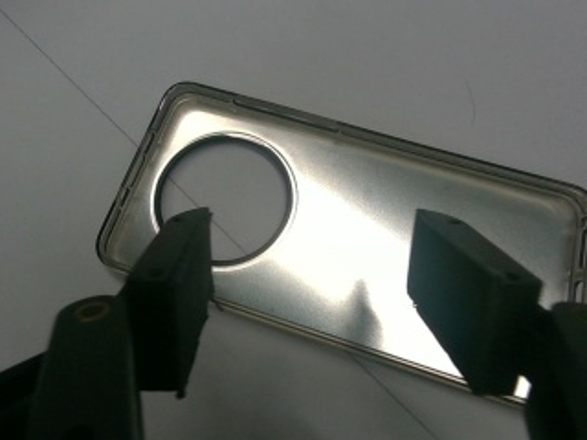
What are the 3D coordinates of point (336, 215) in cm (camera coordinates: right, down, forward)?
(1.6, -0.2, 15.3)

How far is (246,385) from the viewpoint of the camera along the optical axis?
0.135 metres

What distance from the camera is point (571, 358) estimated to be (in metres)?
0.059

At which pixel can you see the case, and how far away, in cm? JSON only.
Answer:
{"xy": [400, 184], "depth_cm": 15.7}

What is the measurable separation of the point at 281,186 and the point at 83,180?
82 millimetres

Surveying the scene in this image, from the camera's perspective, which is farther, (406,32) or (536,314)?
(406,32)

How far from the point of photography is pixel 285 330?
141mm

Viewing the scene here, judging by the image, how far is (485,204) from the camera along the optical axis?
15.4cm

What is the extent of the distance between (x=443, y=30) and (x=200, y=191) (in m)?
0.128

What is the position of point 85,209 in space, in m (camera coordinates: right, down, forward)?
(-0.084, -0.004, 0.156)

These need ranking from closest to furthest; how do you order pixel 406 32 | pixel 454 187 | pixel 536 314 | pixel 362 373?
1. pixel 536 314
2. pixel 362 373
3. pixel 454 187
4. pixel 406 32

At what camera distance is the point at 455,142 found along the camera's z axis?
0.162 m

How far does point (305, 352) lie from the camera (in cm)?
13.8

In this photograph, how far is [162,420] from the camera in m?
0.132

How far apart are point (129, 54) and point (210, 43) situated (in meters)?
0.038

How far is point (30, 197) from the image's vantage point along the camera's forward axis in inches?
6.22

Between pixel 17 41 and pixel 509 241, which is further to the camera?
pixel 17 41

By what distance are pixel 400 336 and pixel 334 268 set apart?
32 millimetres
